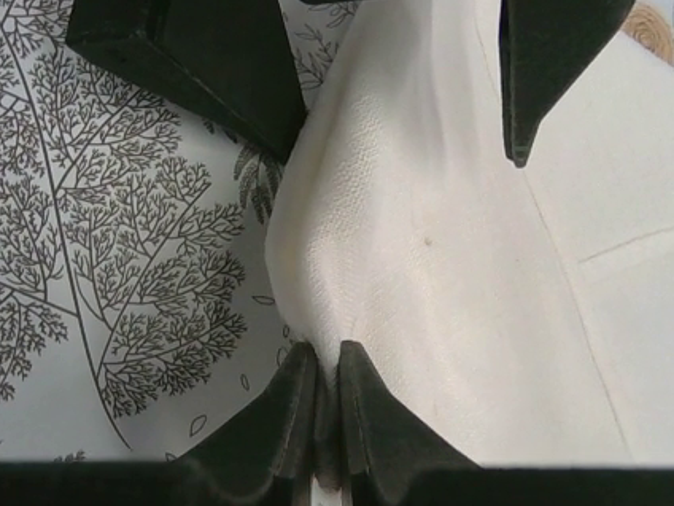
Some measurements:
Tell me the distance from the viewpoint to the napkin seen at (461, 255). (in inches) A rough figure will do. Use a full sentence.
The z-distance from the camera to the napkin seen at (461, 255) is 9 inches.
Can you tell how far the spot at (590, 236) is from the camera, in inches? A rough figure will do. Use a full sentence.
Measured from the camera, the spot at (590, 236) is 10 inches away.
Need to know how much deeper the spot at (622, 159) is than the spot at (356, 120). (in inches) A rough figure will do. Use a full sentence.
From the camera, the spot at (622, 159) is more distant than the spot at (356, 120) by 3 inches.
